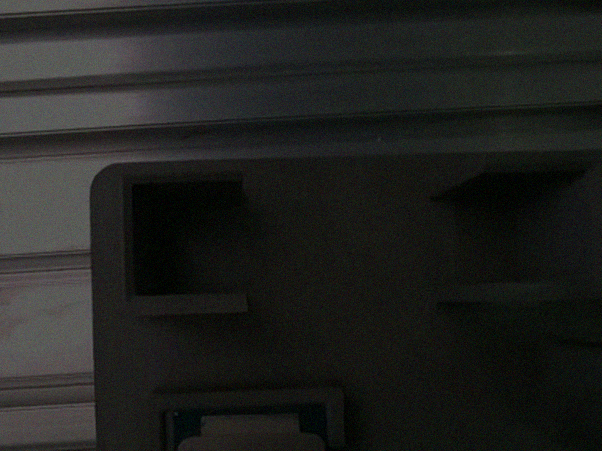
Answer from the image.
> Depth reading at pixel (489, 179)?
16.7 cm
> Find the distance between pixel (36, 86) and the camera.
18.6 cm
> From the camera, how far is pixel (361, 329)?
18.3 cm
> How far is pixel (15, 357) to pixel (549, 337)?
17.2 cm
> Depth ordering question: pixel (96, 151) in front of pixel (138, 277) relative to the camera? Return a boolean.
False
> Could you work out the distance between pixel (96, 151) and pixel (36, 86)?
3.0 cm
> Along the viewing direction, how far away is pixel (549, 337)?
19.1 cm
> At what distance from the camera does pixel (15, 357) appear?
17.4 cm
